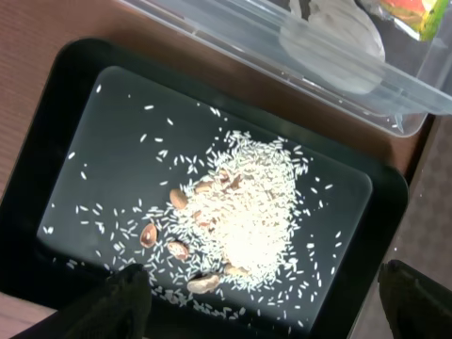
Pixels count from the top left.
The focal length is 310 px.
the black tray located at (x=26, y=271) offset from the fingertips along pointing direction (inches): 4.1
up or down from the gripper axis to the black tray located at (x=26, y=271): down
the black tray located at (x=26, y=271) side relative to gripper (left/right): left
